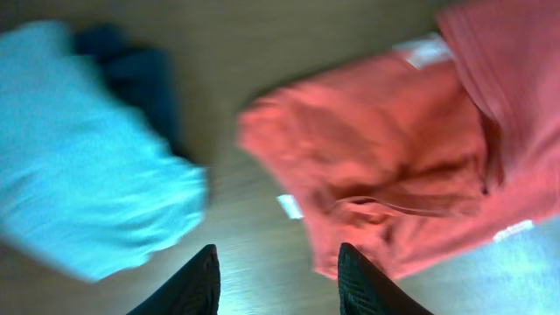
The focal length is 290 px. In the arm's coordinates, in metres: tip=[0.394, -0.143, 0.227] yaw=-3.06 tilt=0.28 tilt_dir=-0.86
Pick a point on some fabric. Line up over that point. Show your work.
Fabric: at (364, 136)
Going straight down, the gripper lands at: (314, 141)
Error right in the image ~ 0.054 m
Error up in the image ~ 0.008 m
Image right, in the arm's axes = (cos(yaw), sin(yaw)) = (cos(-3.06), sin(-3.06)) = (-0.997, -0.082)
Image up, in the arm's axes = (-sin(yaw), cos(yaw)) = (0.082, -0.997)
Move = error right * image right + error up * image up = 0.054 * (-0.997, -0.082) + 0.008 * (0.082, -0.997) = (-0.053, -0.012) m
Goal = tip + move = (0.394, -0.143) + (-0.053, -0.012) = (0.341, -0.155) m
Length of the move = sqrt((-0.053)**2 + (-0.012)**2) = 0.054 m
Lined up before moving (within 0.02 m)? 0.054 >= 0.02, so no
